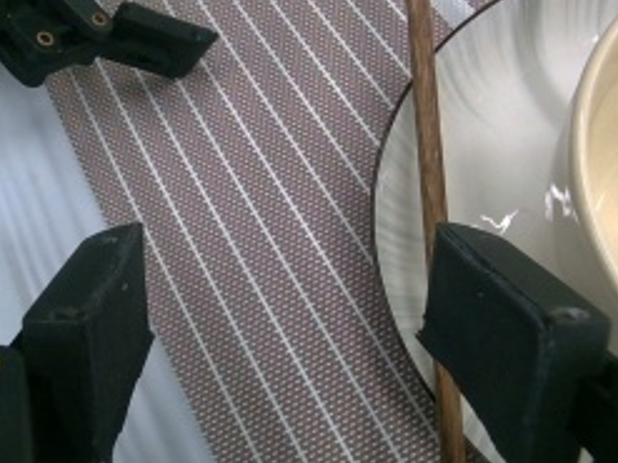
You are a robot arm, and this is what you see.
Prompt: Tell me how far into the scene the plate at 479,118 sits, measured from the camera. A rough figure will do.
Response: 19 centimetres

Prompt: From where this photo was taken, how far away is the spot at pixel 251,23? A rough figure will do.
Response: 22 centimetres

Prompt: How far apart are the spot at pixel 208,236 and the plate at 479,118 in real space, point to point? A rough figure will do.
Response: 10 centimetres

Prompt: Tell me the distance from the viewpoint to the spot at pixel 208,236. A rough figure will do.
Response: 19 centimetres

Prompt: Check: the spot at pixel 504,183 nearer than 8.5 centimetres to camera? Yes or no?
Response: No

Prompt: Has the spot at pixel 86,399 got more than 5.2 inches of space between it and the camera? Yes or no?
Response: No

